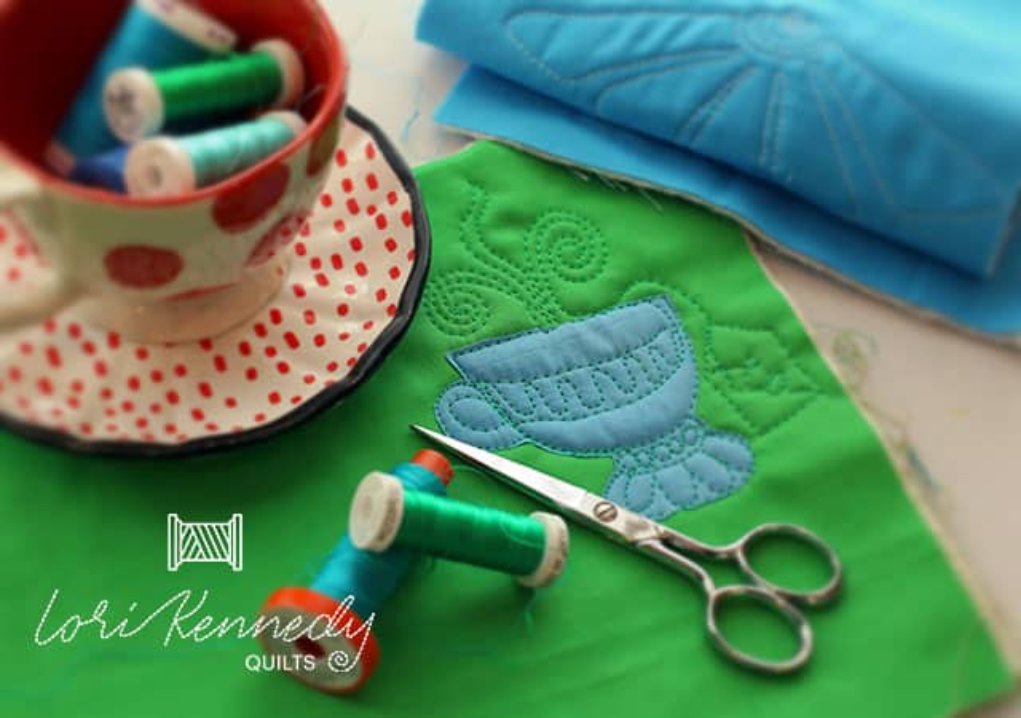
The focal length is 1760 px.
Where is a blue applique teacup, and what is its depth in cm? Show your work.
Position in the image: (602, 404)
Endpoints: (452, 356), (748, 452)
Apparent size = √((748 - 452)² + (452 - 356)²) = 311 px
Actual size ≈ 7.1 cm
Depth = focal length · actual size / apparent size = 1760 · 7.1 / 311 = 40.2 cm
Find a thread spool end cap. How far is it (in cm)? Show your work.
Position in the image: (321, 640)
Endpoints: (267, 602), (370, 675)
Apparent size = √((370 - 267)² + (675 - 602)²) = 126 px
Actual size ≈ 2.5 cm
Depth = focal length · actual size / apparent size = 1760 · 2.5 / 126 = 34.9 cm
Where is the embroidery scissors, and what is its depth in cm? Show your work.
Position in the image: (677, 551)
Endpoints: (412, 426), (811, 627)
Apparent size = √((811 - 412)² + (627 - 426)²) = 447 px
Actual size ≈ 9.5 cm
Depth = focal length · actual size / apparent size = 1760 · 9.5 / 447 = 37.4 cm
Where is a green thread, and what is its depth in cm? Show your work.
Position in the image: (471, 533)
Endpoints: (404, 517), (544, 551)
Apparent size = √((544 - 404)² + (551 - 517)²) = 144 px
Actual size ≈ 2.9 cm
Depth = focal length · actual size / apparent size = 1760 · 2.9 / 144 = 35.4 cm
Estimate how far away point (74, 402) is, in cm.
37.2
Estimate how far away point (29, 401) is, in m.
0.367
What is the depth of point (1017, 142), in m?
0.415
